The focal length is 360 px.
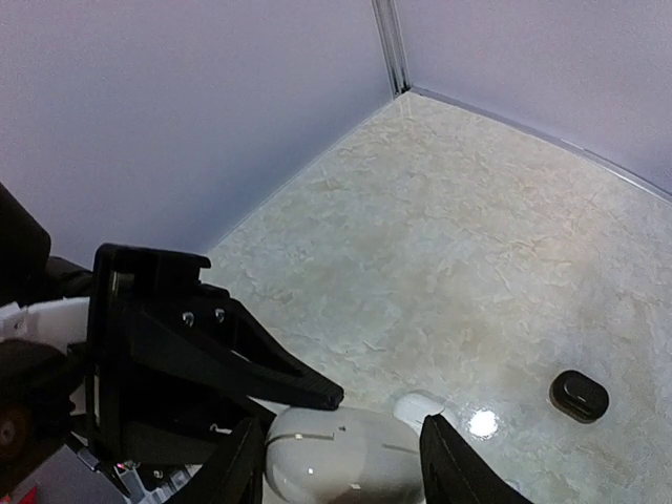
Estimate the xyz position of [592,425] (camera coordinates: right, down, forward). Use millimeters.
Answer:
(262, 180, 272)

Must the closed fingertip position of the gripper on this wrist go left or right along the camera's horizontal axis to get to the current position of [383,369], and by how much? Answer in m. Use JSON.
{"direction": "right", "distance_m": 0.050}

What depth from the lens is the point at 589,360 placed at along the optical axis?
0.312m

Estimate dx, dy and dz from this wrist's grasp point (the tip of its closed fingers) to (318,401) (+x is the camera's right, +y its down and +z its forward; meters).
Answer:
(-0.007, -0.003, 0.017)

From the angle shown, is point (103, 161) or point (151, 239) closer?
point (103, 161)

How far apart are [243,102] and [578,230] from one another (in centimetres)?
52.6

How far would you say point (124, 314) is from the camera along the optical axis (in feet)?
0.371

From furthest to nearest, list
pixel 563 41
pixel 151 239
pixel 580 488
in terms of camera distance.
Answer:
pixel 151 239 → pixel 563 41 → pixel 580 488

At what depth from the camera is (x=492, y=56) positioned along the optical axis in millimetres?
507

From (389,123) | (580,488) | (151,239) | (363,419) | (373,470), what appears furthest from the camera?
(389,123)

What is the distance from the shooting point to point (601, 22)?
32.0cm

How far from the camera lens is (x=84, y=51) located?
1.046 ft

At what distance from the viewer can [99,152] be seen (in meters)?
0.400

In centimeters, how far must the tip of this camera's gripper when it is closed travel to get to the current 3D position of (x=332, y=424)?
0.6

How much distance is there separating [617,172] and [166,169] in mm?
699

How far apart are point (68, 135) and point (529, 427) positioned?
0.636m

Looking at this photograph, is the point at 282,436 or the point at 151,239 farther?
the point at 151,239

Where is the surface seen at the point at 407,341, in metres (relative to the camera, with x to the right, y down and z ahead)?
(0.080, 0.103, 0.391)

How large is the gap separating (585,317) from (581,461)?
0.534 feet

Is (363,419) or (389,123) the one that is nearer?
(363,419)

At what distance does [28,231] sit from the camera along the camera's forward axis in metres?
0.135

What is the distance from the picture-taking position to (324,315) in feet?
1.440

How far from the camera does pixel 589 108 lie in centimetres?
43.2

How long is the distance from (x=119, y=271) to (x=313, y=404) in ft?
0.297

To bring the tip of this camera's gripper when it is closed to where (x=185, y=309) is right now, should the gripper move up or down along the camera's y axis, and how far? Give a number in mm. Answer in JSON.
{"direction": "up", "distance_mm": 30}

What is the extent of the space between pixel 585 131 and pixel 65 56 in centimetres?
75.8

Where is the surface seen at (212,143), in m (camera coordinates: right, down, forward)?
(-0.194, -0.166, 0.518)
